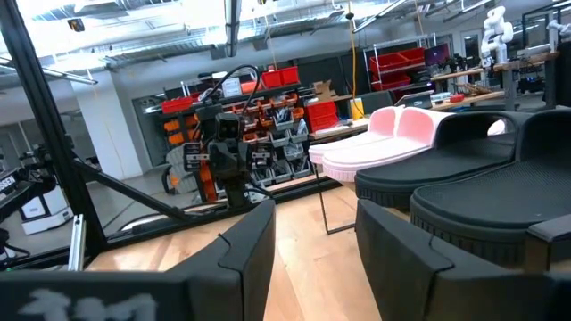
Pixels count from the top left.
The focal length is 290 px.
From the hand's current position, the pink slide at <385, 152> is to the right.
From the viewpoint of this photo, the pink slide at <385, 152> is 37 cm away.
